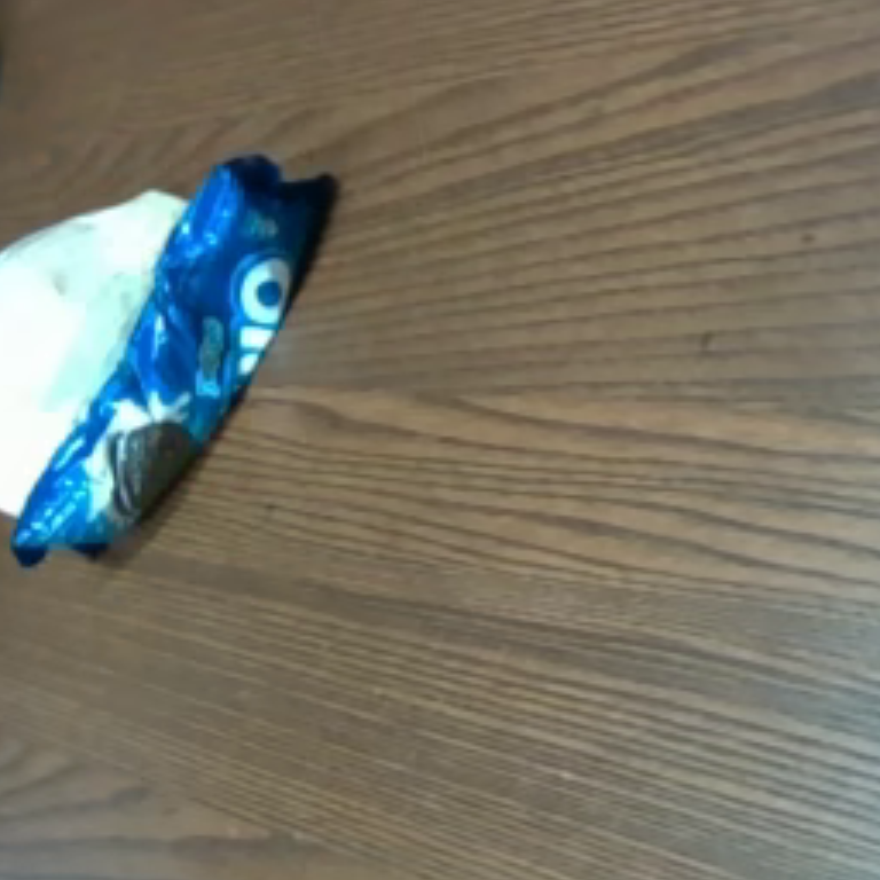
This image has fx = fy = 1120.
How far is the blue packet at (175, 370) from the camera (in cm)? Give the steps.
Physical size ≈ 16.6 cm
Edges: (80, 548), (281, 176)
Size in pixels = √((281 - 80)² + (548 - 176)²) = 423 px
Depth = focal length × physical size / size in pixels = 1120 × 16.6 / 423 = 44.0 cm
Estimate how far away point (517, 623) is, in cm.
36.2
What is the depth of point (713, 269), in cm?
34.5
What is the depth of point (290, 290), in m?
0.449
